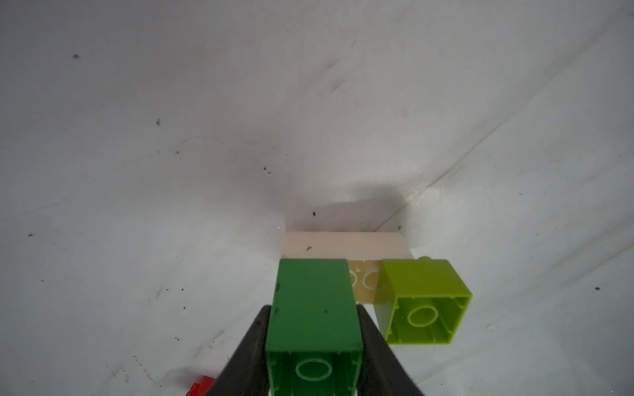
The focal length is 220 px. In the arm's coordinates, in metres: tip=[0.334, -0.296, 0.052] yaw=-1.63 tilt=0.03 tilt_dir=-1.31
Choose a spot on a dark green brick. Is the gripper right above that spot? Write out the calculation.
Dark green brick: pixel (314, 309)
Where the gripper would land: (314, 318)
Error right in the picture ≈ 0.000 m
Error up in the picture ≈ 0.014 m
Picture right, in the arm's axes = (cos(yaw), sin(yaw)) = (cos(-1.63), sin(-1.63)) = (-0.059, -0.998)
Picture up, in the arm's axes = (-sin(yaw), cos(yaw)) = (0.998, -0.059)
Move = error right * picture right + error up * picture up = 0.000 * (-0.059, -0.998) + 0.014 * (0.998, -0.059) = (0.014, -0.001) m
New position = tip + move = (0.334, -0.296) + (0.014, -0.001) = (0.348, -0.297) m
Length of the move = sqrt(0.014^2 + (-0.001)^2) = 0.014 m
Lined up (within 0.02 m)? 0.014 < 0.02, so yes
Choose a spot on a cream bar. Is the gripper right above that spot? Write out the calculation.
Cream bar: pixel (342, 245)
Where the gripper would land: (314, 318)
Error right in the picture ≈ 0.015 m
Error up in the picture ≈ 0.014 m
Picture right, in the arm's axes = (cos(yaw), sin(yaw)) = (cos(-1.63), sin(-1.63)) = (-0.059, -0.998)
Picture up, in the arm's axes = (-sin(yaw), cos(yaw)) = (0.998, -0.059)
Move = error right * picture right + error up * picture up = 0.015 * (-0.059, -0.998) + 0.014 * (0.998, -0.059) = (0.013, -0.016) m
New position = tip + move = (0.334, -0.296) + (0.013, -0.016) = (0.347, -0.312) m
Length of the move = sqrt(0.013^2 + (-0.016)^2) = 0.021 m
Lined up (within 0.02 m)? 0.021 >= 0.02, so no
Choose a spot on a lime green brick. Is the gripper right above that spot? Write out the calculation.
Lime green brick: pixel (425, 301)
Where the gripper would land: (314, 318)
Error right in the picture ≈ 0.048 m
Error up in the picture ≈ 0.007 m
Picture right, in the arm's axes = (cos(yaw), sin(yaw)) = (cos(-1.63), sin(-1.63)) = (-0.059, -0.998)
Picture up, in the arm's axes = (-sin(yaw), cos(yaw)) = (0.998, -0.059)
Move = error right * picture right + error up * picture up = 0.048 * (-0.059, -0.998) + 0.007 * (0.998, -0.059) = (0.004, -0.048) m
New position = tip + move = (0.334, -0.296) + (0.004, -0.048) = (0.338, -0.344) m
Length of the move = sqrt(0.004^2 + (-0.048)^2) = 0.048 m
Lined up (within 0.02 m)? 0.048 >= 0.02, so no
